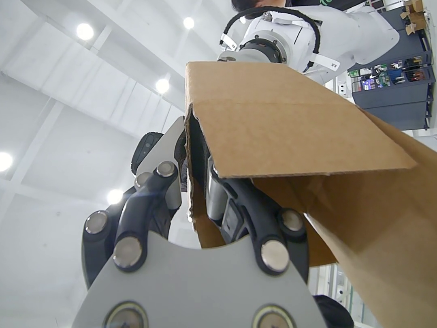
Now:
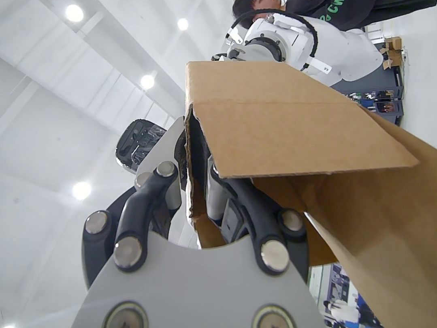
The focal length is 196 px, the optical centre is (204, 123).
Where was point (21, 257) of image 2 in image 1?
[69, 264]
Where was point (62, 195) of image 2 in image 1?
[98, 203]
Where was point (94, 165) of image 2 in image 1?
[124, 172]
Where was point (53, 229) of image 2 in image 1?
hidden
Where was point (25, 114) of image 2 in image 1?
[55, 133]
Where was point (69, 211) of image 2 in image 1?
hidden
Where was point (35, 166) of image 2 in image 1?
[71, 179]
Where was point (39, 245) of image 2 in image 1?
hidden
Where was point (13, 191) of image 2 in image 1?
[55, 204]
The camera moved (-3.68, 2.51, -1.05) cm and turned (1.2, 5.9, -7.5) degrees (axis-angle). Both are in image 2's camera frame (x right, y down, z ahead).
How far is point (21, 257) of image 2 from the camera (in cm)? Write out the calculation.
In image 1: (69, 264)
Lens distortion: too large to triangulate
Estimated depth ~ 479.2 cm
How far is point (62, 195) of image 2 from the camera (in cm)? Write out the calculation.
In image 1: (98, 203)
Lens distortion: small
Without the rotation = (98, 203) rotated by (-1.2, -5.9, 7.5) degrees = (58, 196)
Shift in x = 58 - 62 = -4 px, too small to triangulate
Estimated depth ~ 576.7 cm
